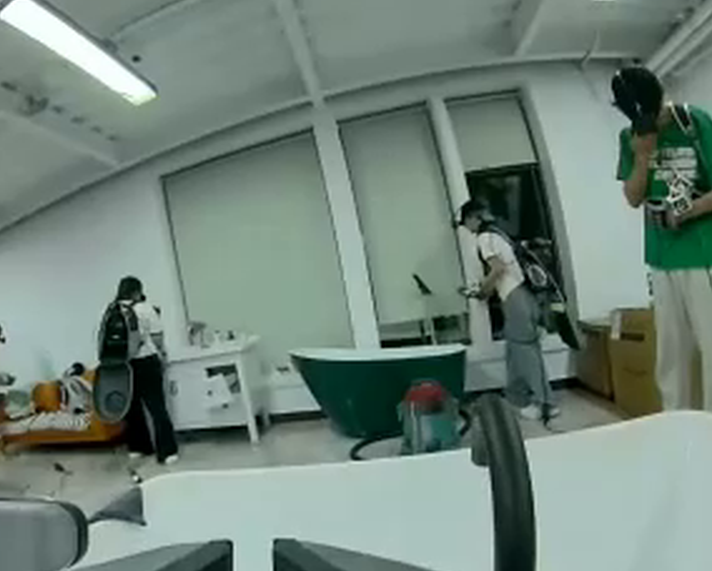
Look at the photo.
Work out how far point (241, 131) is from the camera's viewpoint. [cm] Depth: 337.9 cm.
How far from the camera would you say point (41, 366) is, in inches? Looks like 130.2 in.
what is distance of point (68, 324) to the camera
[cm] About 332.5 cm from the camera.
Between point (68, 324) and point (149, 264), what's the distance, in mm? My estimate is 1260 mm.
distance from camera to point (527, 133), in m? Estimated at 3.444 m.
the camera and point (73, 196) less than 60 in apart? No
